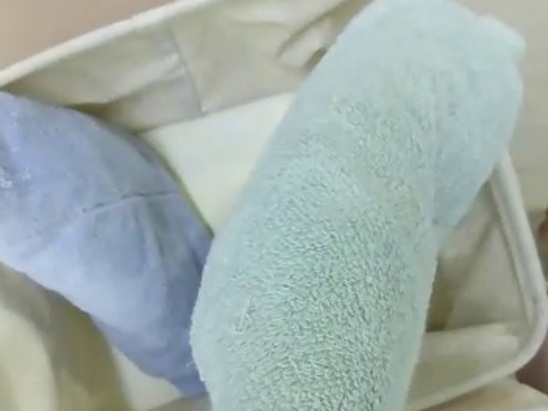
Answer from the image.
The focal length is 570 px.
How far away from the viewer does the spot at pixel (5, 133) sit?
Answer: approximately 0.242 metres
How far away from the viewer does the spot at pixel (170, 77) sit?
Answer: approximately 0.331 metres
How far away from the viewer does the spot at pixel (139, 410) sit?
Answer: approximately 0.371 metres
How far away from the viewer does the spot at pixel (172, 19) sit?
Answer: approximately 0.268 metres
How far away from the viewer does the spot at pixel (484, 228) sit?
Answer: approximately 0.308 metres
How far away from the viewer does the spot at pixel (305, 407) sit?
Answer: approximately 0.096 metres
